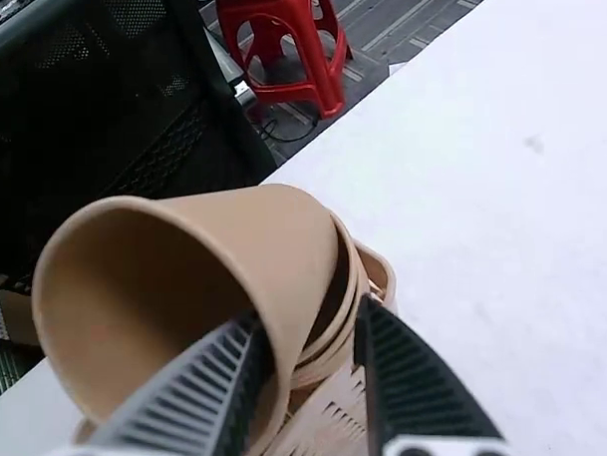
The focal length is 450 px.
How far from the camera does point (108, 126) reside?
557 millimetres

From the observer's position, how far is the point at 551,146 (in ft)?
1.239

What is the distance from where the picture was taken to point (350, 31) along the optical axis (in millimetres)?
1684

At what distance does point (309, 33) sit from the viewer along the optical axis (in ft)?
4.266

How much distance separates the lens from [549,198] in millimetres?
355

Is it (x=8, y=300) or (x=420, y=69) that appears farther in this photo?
(x=8, y=300)

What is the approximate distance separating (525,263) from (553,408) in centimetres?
10.1

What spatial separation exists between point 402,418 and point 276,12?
1324mm

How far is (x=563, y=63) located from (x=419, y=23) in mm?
1328

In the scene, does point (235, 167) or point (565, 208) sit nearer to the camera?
point (565, 208)

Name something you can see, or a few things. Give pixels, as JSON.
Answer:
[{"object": "tilted cup", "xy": [178, 276]}]

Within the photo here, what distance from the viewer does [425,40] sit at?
1554mm

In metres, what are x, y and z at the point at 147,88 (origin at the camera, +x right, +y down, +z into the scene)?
(-0.195, -0.174, 0.561)

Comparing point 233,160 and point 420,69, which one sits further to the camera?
point 233,160

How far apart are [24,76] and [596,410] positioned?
1.739 feet

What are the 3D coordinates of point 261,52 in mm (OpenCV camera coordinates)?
(-150, -629, 1619)

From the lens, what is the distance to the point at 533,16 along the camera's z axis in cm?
45.4

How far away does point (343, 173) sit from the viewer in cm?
42.3
